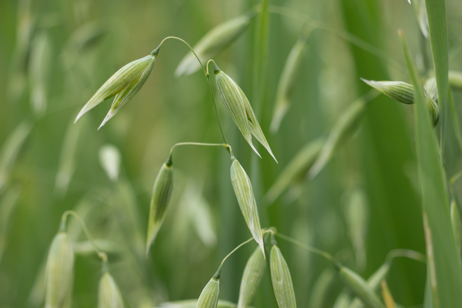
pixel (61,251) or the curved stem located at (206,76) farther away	pixel (61,251)
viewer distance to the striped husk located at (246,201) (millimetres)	112
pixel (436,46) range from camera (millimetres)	112
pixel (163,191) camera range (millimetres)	126
